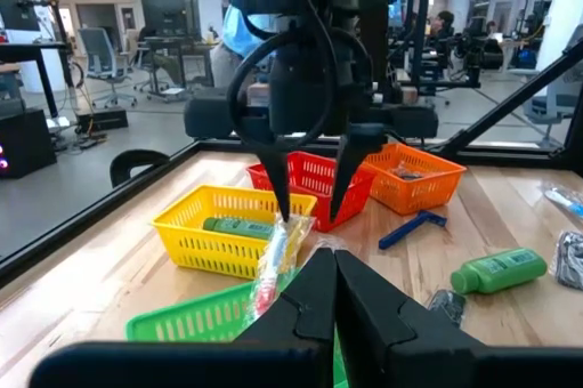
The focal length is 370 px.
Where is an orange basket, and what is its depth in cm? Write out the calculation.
Location: (424, 193)
Edges: (371, 167), (450, 197)
Apparent span = sqrt((450 - 371)^2 + (197 - 167)^2) = 85 px
Real span ≈ 12.4 cm
Depth = focal length * real span / apparent span = 370 * 12.4 / 85 = 54.0 cm
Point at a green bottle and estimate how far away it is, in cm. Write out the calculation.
Location: (487, 274)
Edges: (451, 284), (543, 260)
Apparent span = sqrt((543 - 451)^2 + (284 - 260)^2) = 95 px
Real span ≈ 9.7 cm
Depth = focal length * real span / apparent span = 370 * 9.7 / 95 = 37.8 cm
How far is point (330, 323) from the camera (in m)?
0.07
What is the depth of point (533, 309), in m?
0.34
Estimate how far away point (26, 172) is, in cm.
299.5
